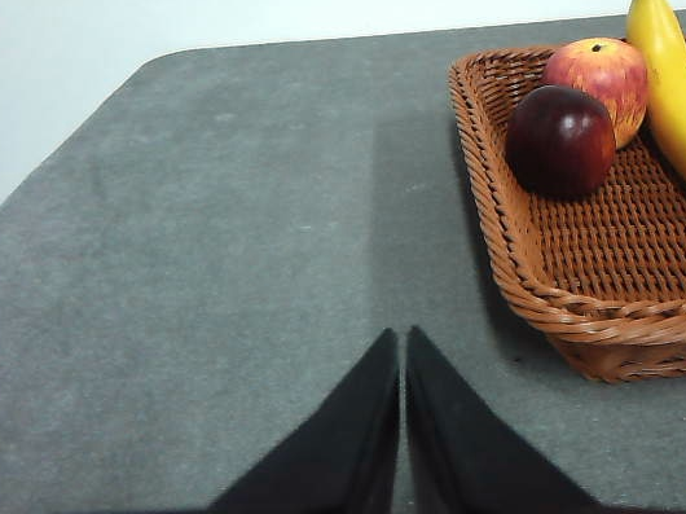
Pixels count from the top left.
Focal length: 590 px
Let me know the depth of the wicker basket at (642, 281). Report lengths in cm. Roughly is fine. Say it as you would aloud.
twenty-nine centimetres
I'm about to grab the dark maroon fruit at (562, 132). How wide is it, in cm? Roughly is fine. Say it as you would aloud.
six centimetres
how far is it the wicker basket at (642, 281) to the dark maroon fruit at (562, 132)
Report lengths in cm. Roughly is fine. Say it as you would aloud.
nine centimetres
